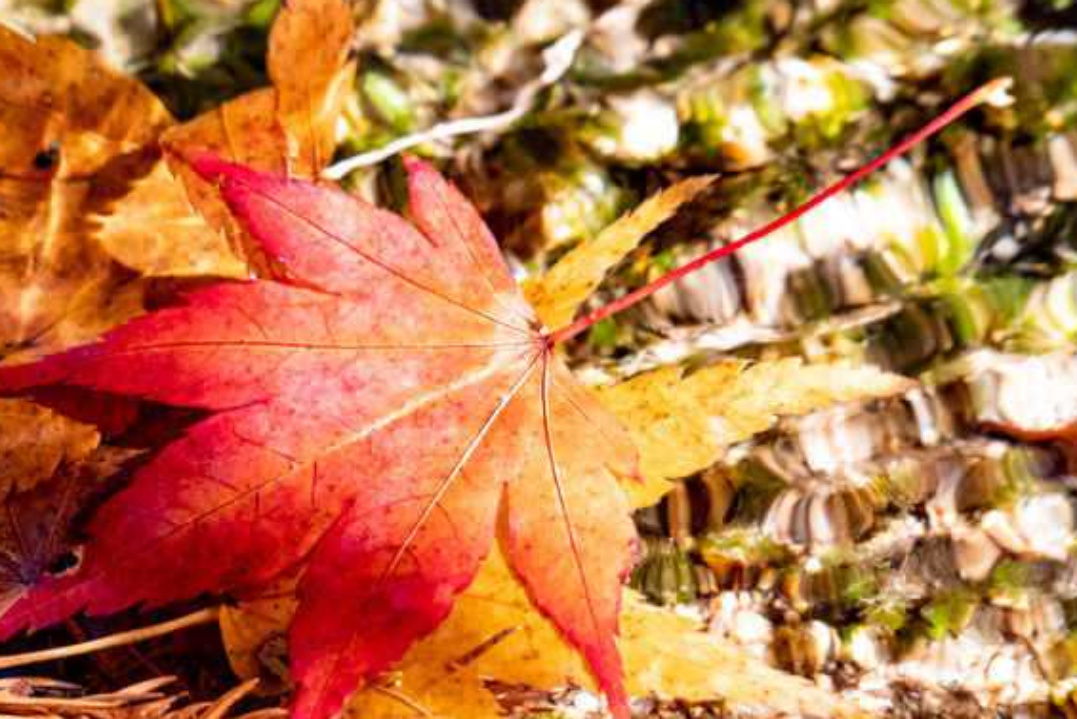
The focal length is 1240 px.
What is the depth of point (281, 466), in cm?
8.2
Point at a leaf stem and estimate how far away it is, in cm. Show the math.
Pixel: (786, 218)
Edge pixels: (551, 344), (1007, 82)
Size in the image = √((1007 - 551)² + (344 - 82)²) = 526 px
Physical size ≈ 4.5 cm
Depth = focal length · physical size / size in the image = 1240 · 4.5 / 526 = 10.6 cm
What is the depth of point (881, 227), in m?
0.117
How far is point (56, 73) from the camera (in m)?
0.090
